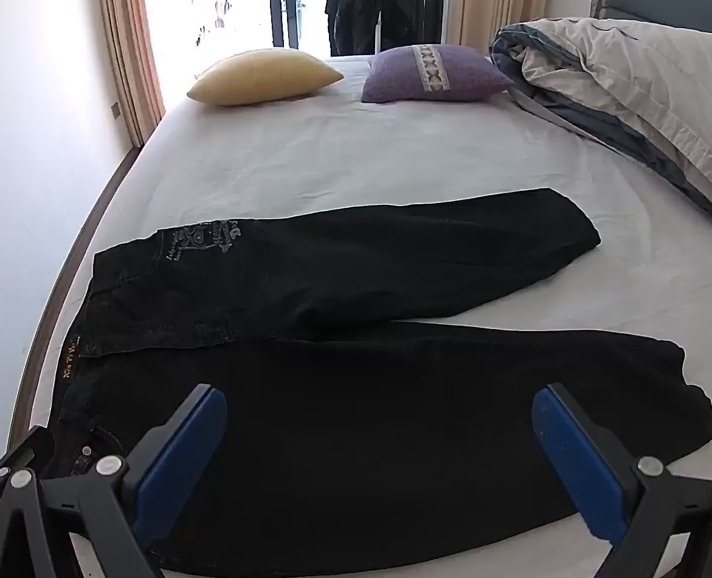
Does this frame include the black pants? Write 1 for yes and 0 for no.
1

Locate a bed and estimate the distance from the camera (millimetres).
(378, 149), 681mm

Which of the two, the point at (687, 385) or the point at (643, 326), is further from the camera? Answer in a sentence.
I'd go with the point at (643, 326).

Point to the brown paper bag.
I don't see any brown paper bag in this image.

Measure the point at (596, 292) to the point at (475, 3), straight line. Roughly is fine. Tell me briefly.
Around 2224mm.

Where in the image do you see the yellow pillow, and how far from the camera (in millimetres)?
(262, 84), 850mm

